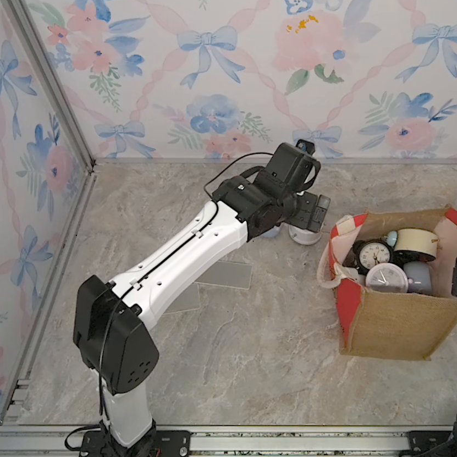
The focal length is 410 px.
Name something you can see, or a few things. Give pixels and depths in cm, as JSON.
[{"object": "blue twin-bell clock beige base", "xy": [411, 240], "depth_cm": 85.8}, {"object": "blue dome alarm clock", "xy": [420, 274], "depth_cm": 86.2}, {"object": "black twin-bell alarm clock", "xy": [367, 254], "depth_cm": 92.5}]
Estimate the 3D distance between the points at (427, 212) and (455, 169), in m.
0.476
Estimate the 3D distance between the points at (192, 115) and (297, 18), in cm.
38.6
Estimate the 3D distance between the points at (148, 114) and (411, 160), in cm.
80.0
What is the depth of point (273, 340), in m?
0.896
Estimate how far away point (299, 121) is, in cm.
116.8
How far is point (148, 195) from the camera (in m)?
1.152
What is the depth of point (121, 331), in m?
0.438
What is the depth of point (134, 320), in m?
0.444
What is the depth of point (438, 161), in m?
1.261
